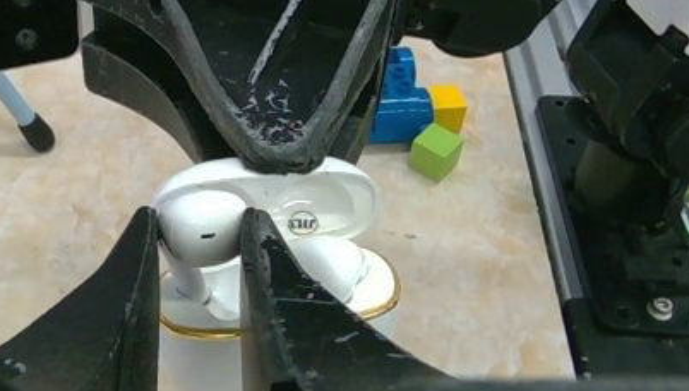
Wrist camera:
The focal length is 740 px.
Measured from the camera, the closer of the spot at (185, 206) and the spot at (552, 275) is the spot at (185, 206).
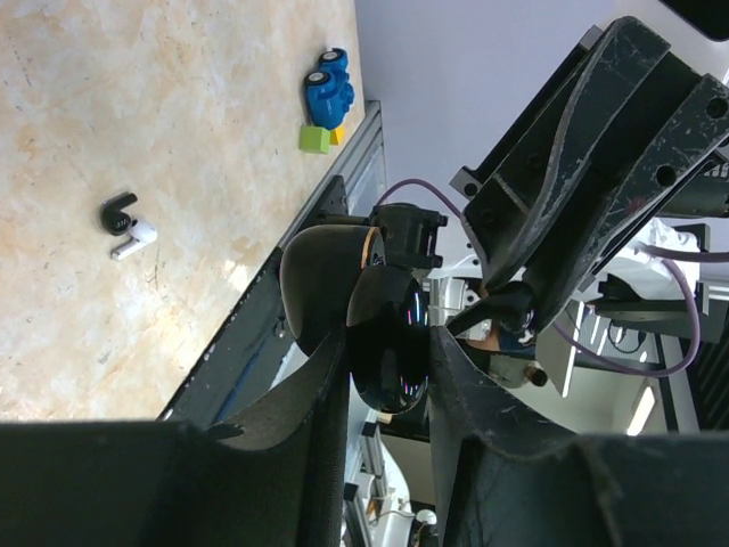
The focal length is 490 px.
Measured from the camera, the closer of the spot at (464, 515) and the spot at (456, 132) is the spot at (464, 515).
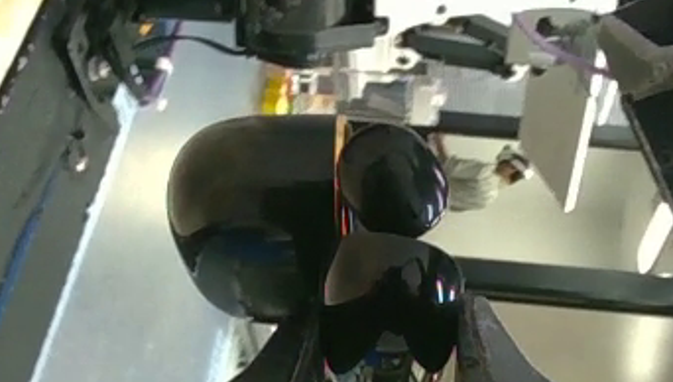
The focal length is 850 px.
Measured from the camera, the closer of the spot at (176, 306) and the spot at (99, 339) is the spot at (99, 339).
